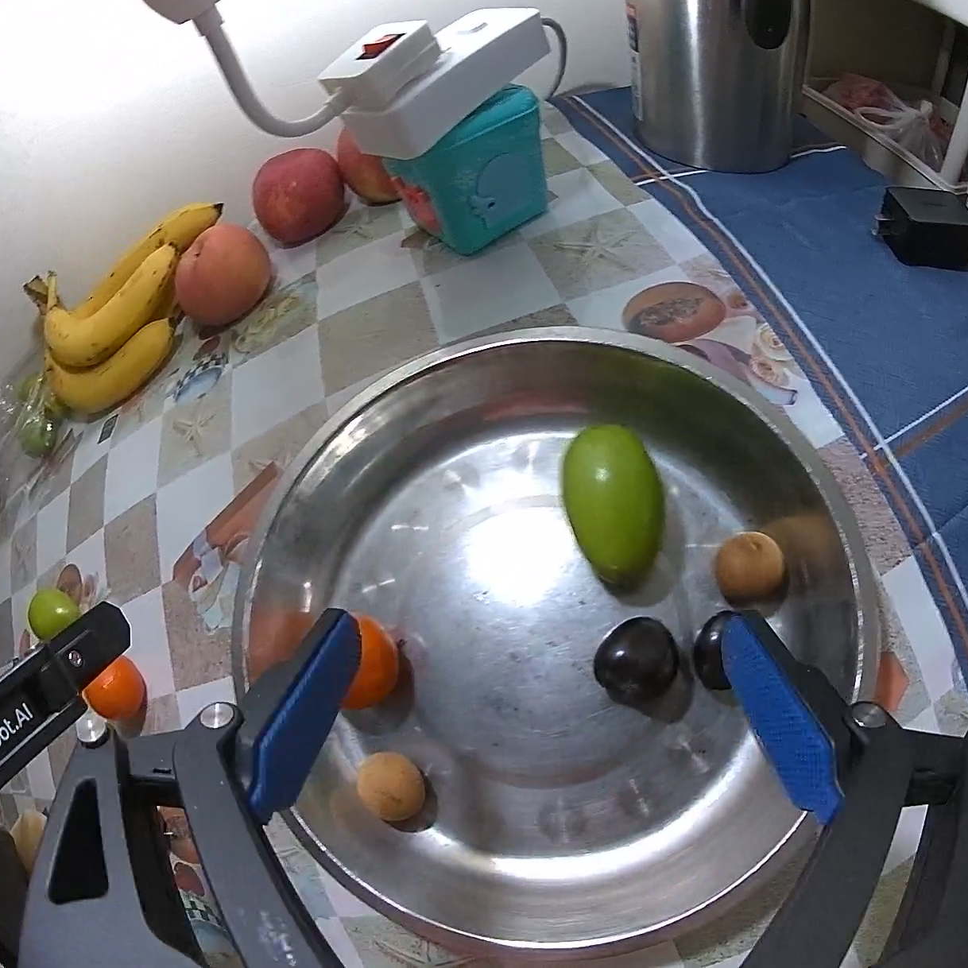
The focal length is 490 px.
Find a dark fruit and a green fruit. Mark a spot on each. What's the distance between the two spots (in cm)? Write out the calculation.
Dark fruit: at (635, 661), depth ≈ 14.6 cm
Green fruit: at (613, 496), depth ≈ 16.0 cm
Difference in the image plane ≈ 5.3 cm
Depth difference = 16.0 - 14.6 = 1.4 cm
Distance = √(difference in the image plane² + depth difference²) = √(5.3² + 1.4²) = 5.5 cm
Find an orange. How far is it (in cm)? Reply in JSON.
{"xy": [374, 683], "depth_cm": 15.5}
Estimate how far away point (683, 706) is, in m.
0.16
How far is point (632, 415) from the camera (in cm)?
19.3
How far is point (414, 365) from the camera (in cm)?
19.3
